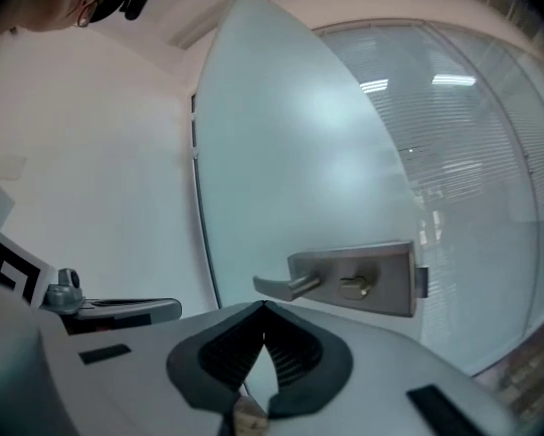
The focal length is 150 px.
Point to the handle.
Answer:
[292, 288]

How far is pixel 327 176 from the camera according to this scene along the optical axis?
0.604 meters

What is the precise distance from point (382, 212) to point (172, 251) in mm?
950

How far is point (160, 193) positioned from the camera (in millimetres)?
664

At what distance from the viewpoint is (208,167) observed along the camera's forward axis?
83.7 centimetres

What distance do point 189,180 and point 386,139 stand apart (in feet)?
3.388

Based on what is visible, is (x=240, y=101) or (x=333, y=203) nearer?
(x=333, y=203)

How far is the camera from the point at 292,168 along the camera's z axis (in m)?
0.658

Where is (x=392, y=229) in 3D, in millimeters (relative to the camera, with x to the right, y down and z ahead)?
(463, 38, 498)

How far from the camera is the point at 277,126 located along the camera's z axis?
69.5 cm

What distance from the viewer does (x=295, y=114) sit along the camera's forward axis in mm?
663

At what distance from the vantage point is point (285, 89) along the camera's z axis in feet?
2.259

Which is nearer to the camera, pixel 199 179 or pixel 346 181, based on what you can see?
pixel 346 181

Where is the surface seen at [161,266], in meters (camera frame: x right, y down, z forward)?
(-0.507, 0.219, 0.581)

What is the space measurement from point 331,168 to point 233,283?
2.361 ft

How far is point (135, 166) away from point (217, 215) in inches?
19.20

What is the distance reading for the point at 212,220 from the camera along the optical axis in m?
0.803

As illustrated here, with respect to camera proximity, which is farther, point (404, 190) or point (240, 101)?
point (240, 101)
